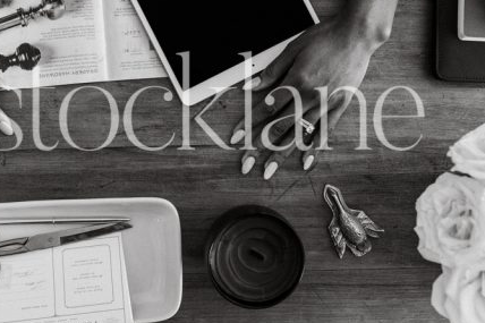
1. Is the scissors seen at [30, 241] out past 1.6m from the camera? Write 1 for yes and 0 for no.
0
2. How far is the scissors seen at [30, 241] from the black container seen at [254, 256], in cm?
23.8cm
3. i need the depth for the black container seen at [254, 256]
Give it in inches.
The depth is 30.9in.
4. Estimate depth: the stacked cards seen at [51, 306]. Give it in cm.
Approximately 80.2cm.
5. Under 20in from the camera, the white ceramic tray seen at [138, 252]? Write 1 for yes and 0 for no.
0
